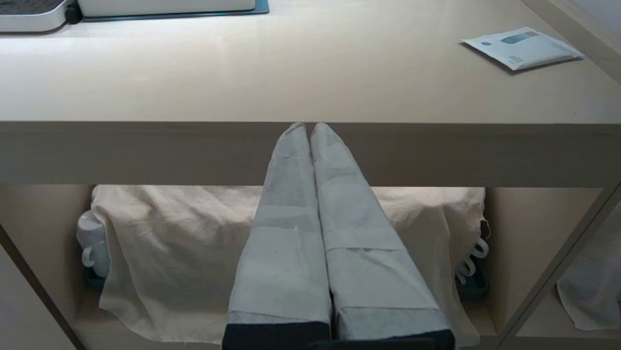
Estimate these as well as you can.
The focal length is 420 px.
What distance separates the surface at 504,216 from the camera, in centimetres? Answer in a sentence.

The range from the camera to the surface at 504,216 is 78.5 cm.

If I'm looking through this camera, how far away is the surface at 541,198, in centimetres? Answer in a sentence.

Along the camera's viewing axis, the surface at 541,198 is 67.4 cm out.

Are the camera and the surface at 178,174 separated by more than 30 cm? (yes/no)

Yes

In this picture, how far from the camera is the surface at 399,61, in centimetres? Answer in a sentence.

Along the camera's viewing axis, the surface at 399,61 is 55.1 cm out.

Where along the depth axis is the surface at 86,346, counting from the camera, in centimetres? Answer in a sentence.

Looking through the camera, the surface at 86,346 is about 81.1 cm away.

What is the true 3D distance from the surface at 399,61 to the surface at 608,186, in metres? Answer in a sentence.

The direct distance between the surface at 399,61 and the surface at 608,186 works out to 0.297 m.

